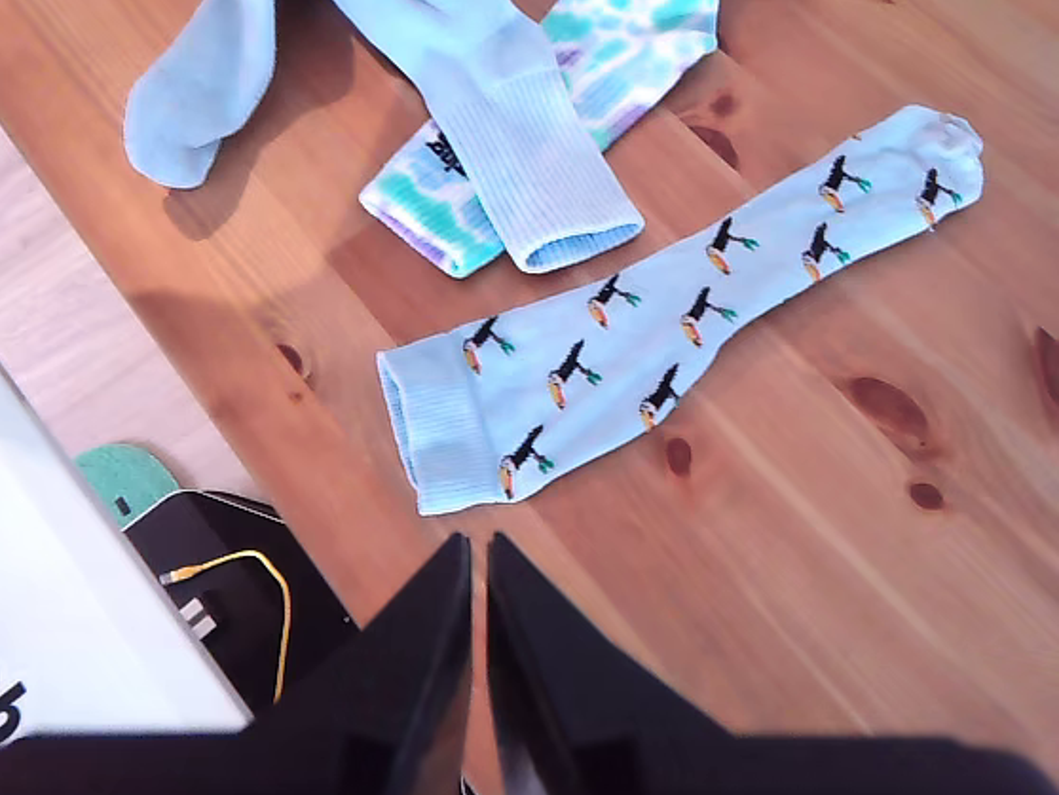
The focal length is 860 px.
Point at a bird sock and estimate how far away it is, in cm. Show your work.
Pixel: (503, 403)
Endpoints: (401, 449), (983, 177)
Apparent span = sqrt((983 - 401)^2 + (449 - 177)^2) = 642 px
Real span: about 29.6 cm
Depth = focal length * real span / apparent span = 860 * 29.6 / 642 = 39.7 cm
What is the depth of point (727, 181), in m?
0.421
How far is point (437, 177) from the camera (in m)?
0.411
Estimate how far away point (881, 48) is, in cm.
44.7
